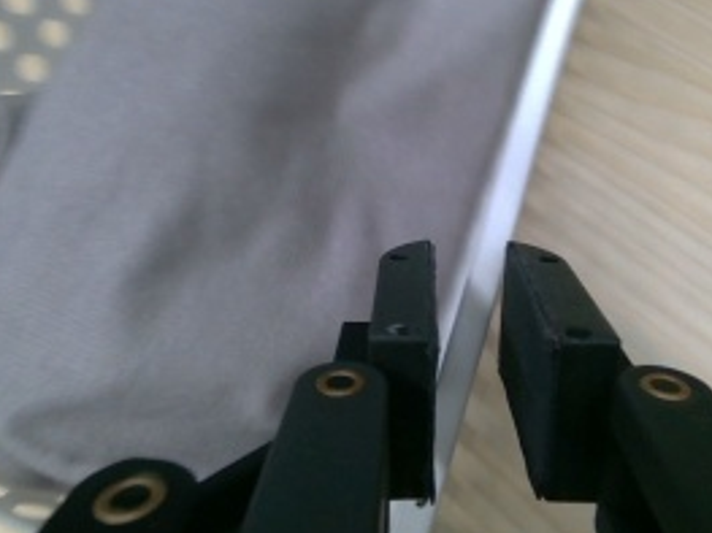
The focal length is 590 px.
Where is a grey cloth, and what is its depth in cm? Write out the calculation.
Location: (255, 142)
Edges: (28, 111), (454, 256)
Apparent size = sqrt((454 - 28)**2 + (256 - 111)**2) = 450 px
True size ~ 15.4 cm
Depth = focal length * true size / apparent size = 590 * 15.4 / 450 = 20.2 cm
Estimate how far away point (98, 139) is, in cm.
19.8
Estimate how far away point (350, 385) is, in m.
0.07
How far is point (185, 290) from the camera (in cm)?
18.6
